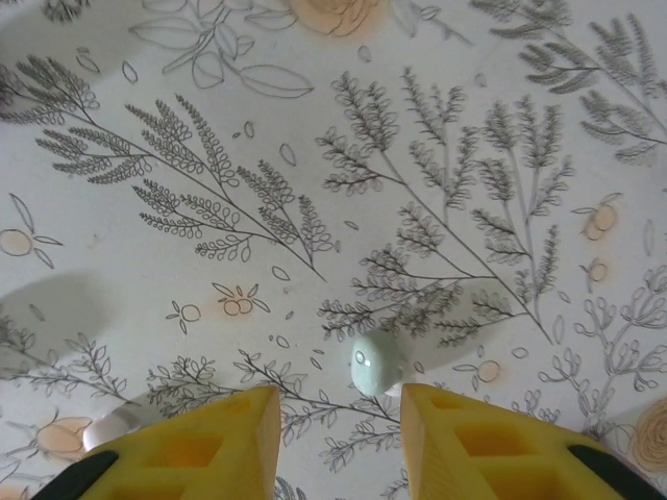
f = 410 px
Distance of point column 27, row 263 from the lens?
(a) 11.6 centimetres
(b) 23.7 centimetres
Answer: a
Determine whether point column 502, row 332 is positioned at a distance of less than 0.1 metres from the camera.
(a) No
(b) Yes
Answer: a
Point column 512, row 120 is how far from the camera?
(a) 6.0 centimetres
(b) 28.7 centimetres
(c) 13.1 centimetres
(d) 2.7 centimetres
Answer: c
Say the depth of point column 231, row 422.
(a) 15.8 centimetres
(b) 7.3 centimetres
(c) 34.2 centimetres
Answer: b
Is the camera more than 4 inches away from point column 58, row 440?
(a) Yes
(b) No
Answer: a
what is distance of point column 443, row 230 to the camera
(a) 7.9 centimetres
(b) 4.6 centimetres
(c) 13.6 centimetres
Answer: c
